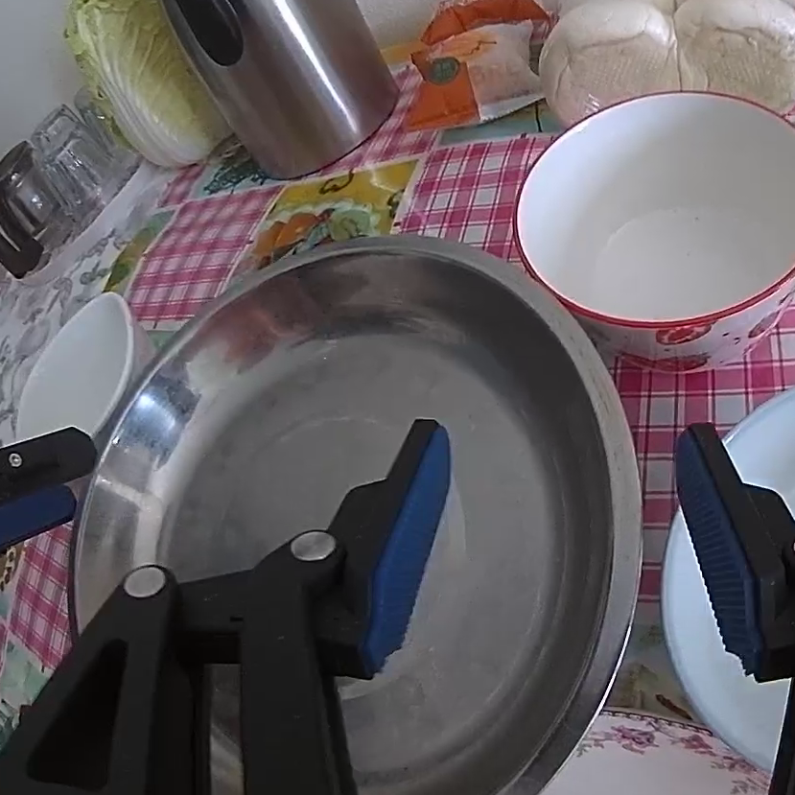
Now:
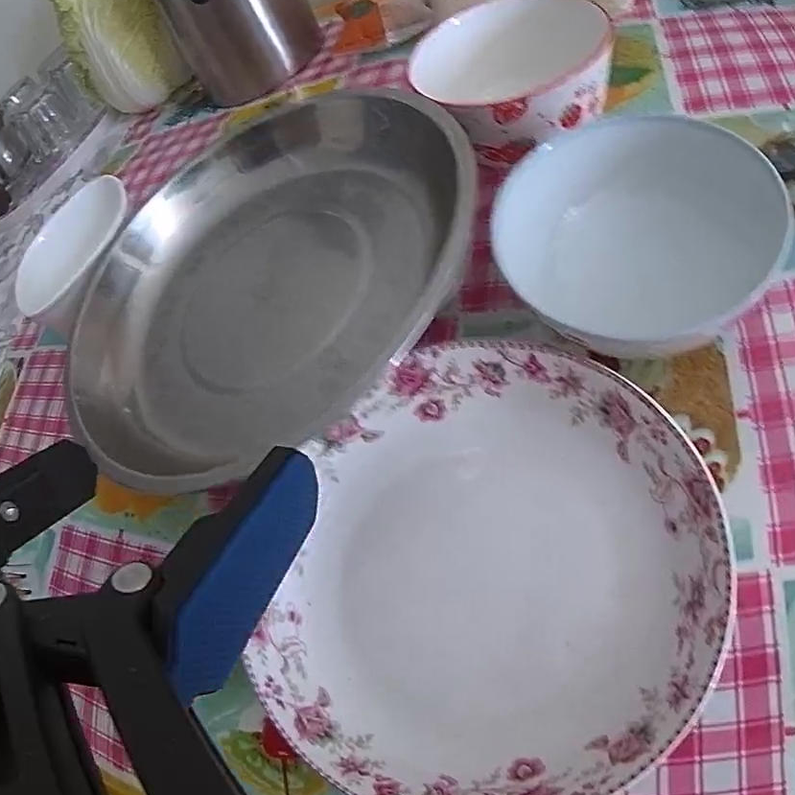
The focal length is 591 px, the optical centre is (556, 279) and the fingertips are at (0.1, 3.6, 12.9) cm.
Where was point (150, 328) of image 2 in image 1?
[167, 547]
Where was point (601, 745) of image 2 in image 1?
out of view
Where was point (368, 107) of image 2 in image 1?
[452, 273]
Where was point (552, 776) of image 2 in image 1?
out of view
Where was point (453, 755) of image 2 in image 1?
out of view
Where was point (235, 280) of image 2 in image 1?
[277, 494]
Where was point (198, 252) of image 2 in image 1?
[227, 440]
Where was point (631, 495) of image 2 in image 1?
out of view
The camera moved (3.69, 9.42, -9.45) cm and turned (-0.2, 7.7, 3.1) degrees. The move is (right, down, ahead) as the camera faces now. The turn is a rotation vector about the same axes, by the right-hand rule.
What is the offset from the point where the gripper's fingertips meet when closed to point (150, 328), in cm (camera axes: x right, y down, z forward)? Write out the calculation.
In image 1: (167, 547)
Lens distortion: too large to triangulate
Estimated depth ≈ 26.5 cm
Right of the camera ≈ -22.1 cm
Down from the camera ≈ 2.7 cm
From the fingertips = (right, down, depth) - fingertips = (-22.1, 2.7, 26.5) - (0.1, 3.6, 12.9) = (-22.2, -0.9, 13.6) cm
If I closed now, would that point be between the fingertips? no
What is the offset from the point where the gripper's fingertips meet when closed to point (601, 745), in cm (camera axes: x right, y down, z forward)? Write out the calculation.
In image 1: out of view, so can't triangulate
Estimated depth ≈ 14.4 cm
Right of the camera ≈ 1.4 cm
Down from the camera ≈ 14.8 cm
From the fingertips = (right, down, depth) - fingertips = (1.4, 14.8, 14.4) - (0.1, 3.6, 12.9) = (1.3, 11.2, 1.5) cm
If I closed now, would that point be between the fingertips? no
